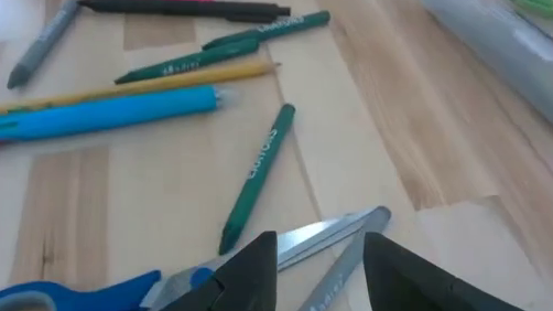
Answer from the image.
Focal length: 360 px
Question: If the robot collected items in top-down order as shown in the photo, which of the blue pen @ (116, 111) or the green pen @ (297, 23) would be collected earlier?
Answer: the green pen

Question: From the camera's view, which side of the blue pen @ (116, 111) should you push, left or right, to slide it toward the green pen @ (297, 23)?
Answer: left

Question: In a horizontally flipped copy of this photo, which side would the blue pen @ (116, 111) be on compared with the green pen @ (297, 23), right or left?
Answer: right

